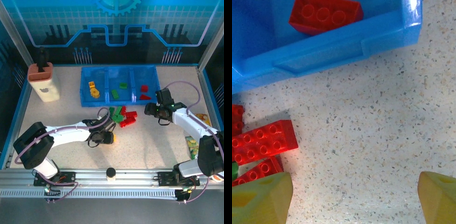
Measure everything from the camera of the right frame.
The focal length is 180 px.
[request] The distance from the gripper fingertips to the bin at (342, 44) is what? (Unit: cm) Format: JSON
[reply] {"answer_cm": 9.2}
